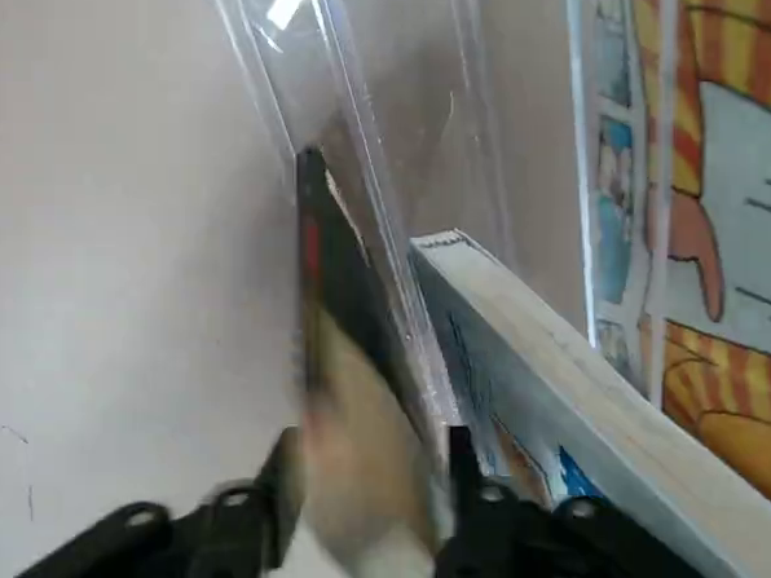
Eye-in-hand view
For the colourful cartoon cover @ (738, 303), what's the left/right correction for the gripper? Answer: It comes to 6.7 centimeters right.
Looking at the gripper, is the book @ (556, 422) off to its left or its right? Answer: Right, judging by the image.
